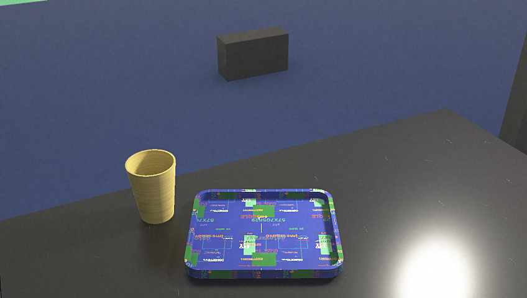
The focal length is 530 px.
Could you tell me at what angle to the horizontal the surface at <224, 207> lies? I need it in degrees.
around 0 deg
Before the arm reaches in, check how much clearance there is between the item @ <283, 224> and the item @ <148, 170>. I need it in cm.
around 3.5 centimetres
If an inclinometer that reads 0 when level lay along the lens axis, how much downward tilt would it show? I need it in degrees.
around 32 deg
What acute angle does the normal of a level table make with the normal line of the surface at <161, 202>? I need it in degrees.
around 83 deg
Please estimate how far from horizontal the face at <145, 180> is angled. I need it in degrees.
around 83 deg
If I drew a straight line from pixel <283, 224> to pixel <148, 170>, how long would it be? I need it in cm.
around 26.2 centimetres
